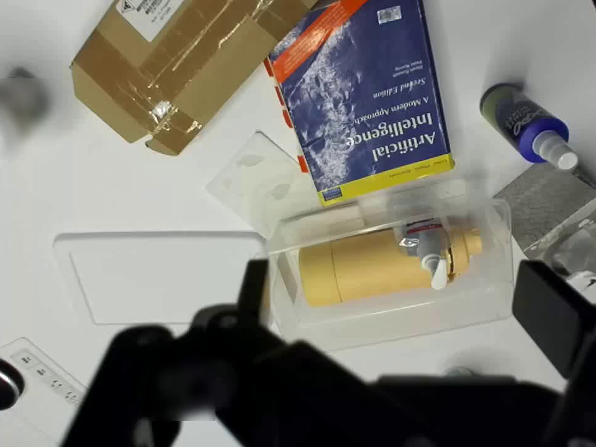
Pick the nearer of the spot at pixel x=258, y=300 and the spot at pixel x=485, y=19. Reply in plain English.
Answer:
Out of the spot at pixel x=258, y=300 and the spot at pixel x=485, y=19, closest to the camera is the spot at pixel x=258, y=300.
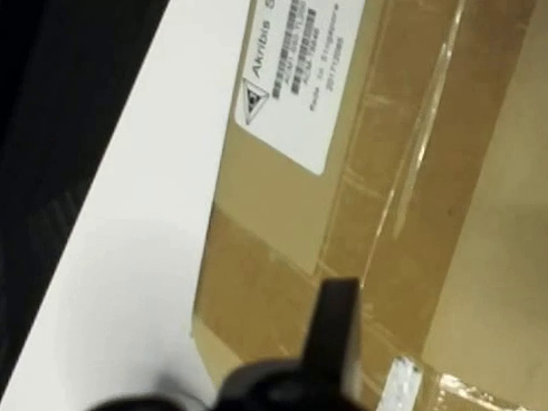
Pick the nearer of the spot at pixel x=103, y=180 and the spot at pixel x=301, y=164. Reply in plain English.
Answer:
Out of the spot at pixel x=103, y=180 and the spot at pixel x=301, y=164, closest to the camera is the spot at pixel x=301, y=164.
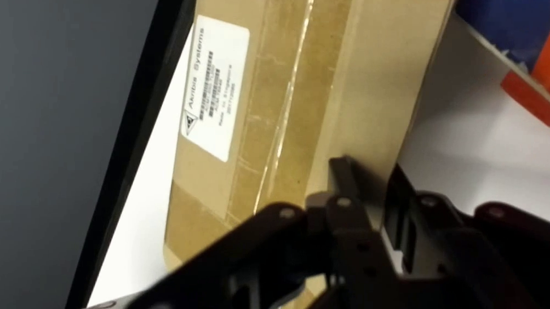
Pick the nearer of the spot at pixel x=96, y=181 and the spot at pixel x=454, y=110. Reply in plain English.
Answer:
Out of the spot at pixel x=96, y=181 and the spot at pixel x=454, y=110, closest to the camera is the spot at pixel x=454, y=110.
